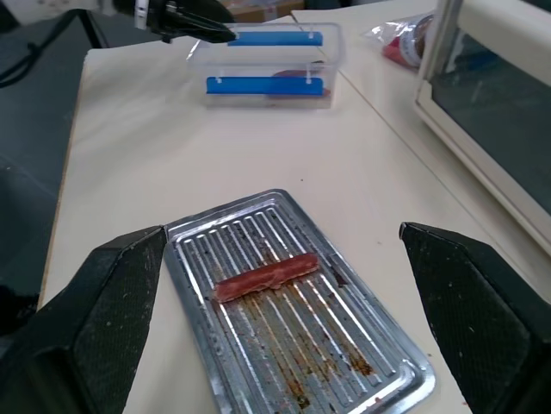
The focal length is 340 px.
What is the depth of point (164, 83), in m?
0.544
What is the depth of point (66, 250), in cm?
33.5
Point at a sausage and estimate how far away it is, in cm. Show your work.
Pixel: (270, 276)
Edge pixels: (214, 295), (318, 262)
Size in pixels = sqrt((318 - 214)^2 + (295 - 262)^2) = 109 px
Physical size: about 9.0 cm
Depth = focal length * physical size / size in pixels = 340 * 9.0 / 109 = 28.1 cm
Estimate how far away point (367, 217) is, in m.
0.344
